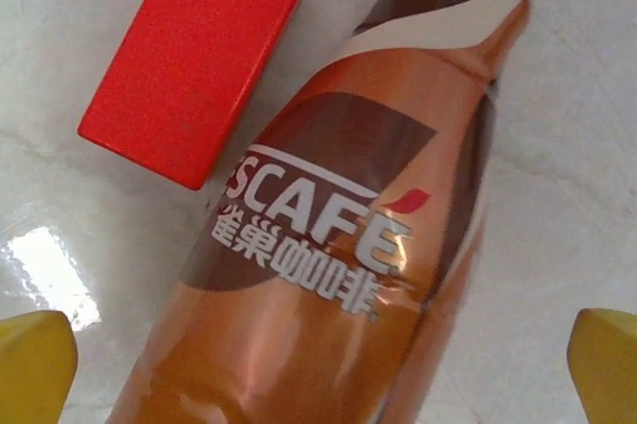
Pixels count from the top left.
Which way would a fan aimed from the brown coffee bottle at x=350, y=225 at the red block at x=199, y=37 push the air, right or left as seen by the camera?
left

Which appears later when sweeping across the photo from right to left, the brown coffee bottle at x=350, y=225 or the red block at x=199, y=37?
the red block

